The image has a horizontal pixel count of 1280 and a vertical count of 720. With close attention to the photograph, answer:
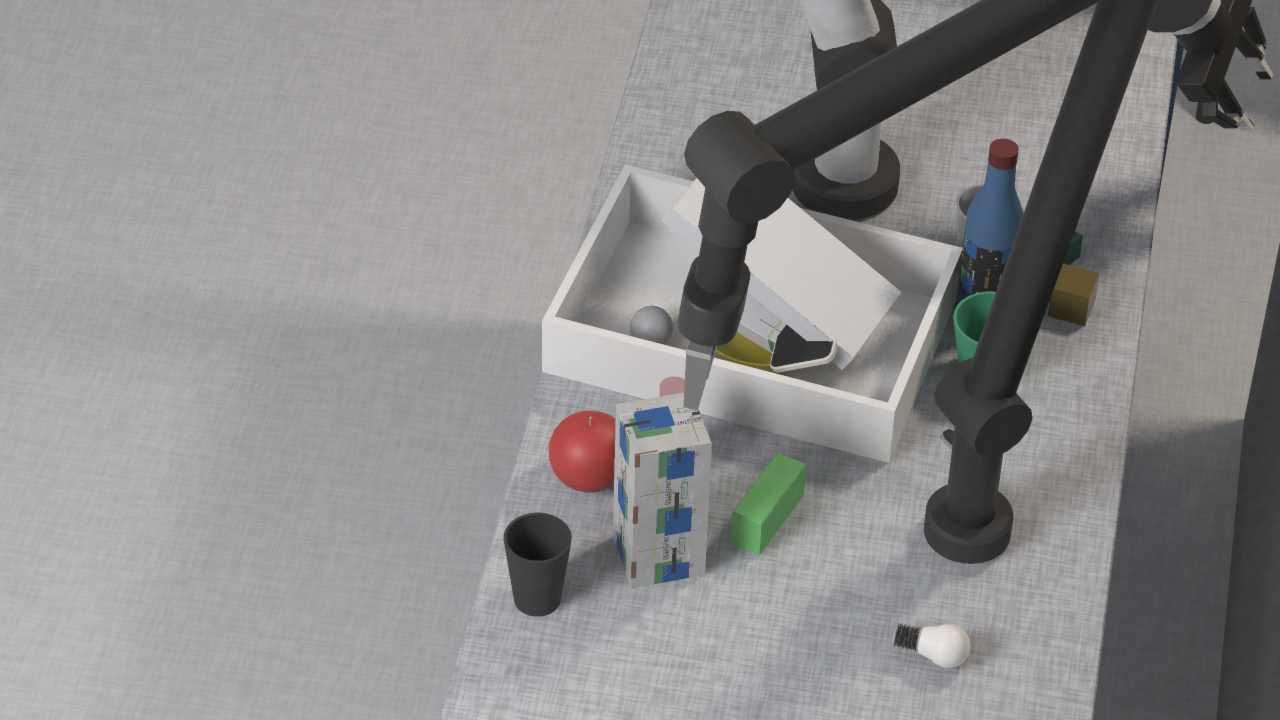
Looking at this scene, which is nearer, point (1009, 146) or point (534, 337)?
point (1009, 146)

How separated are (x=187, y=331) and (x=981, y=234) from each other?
4.598 feet

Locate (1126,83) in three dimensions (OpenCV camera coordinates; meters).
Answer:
(0.438, -0.249, 3.232)

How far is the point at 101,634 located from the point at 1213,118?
4.926 ft

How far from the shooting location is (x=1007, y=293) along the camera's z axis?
11.086ft

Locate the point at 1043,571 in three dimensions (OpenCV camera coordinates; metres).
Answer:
(0.403, 0.211, 3.579)

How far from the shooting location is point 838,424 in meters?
3.668

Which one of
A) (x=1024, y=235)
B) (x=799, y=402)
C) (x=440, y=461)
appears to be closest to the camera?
(x=1024, y=235)

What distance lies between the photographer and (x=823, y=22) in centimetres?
377.6

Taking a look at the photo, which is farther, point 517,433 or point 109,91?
point 109,91

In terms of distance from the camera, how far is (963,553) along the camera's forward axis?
3569 mm

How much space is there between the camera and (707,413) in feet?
12.213

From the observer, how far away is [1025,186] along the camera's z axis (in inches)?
157.07

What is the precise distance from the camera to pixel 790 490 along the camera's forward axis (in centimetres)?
359.7

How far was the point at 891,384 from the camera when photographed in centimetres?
375.8

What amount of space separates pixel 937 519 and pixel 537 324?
129.4cm

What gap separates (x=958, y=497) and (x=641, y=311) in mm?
427
